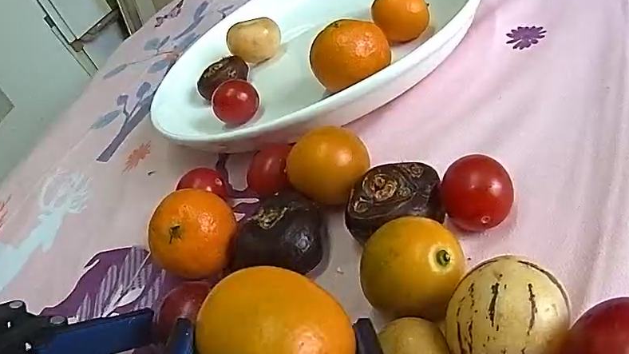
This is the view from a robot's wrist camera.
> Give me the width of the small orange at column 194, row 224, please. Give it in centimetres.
The width of the small orange at column 194, row 224 is 4.1 centimetres.
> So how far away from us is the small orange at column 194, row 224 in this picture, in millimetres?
The distance between the lens and the small orange at column 194, row 224 is 226 millimetres.
